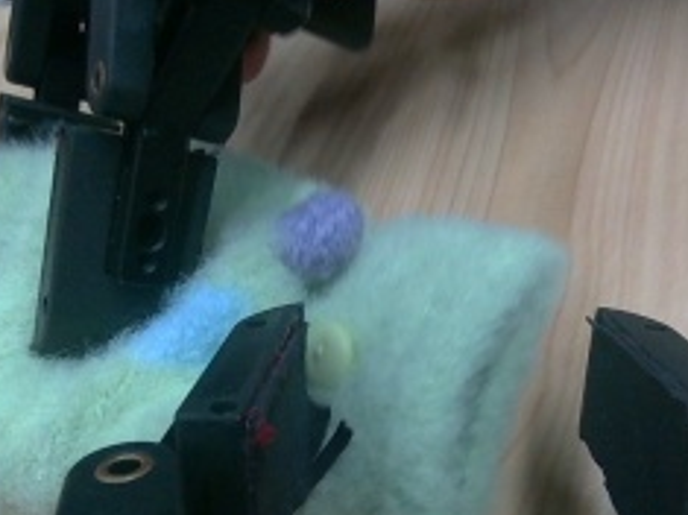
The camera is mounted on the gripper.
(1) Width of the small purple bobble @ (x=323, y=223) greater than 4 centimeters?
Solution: no
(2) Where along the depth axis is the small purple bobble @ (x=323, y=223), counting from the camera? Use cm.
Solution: 11.7 centimeters
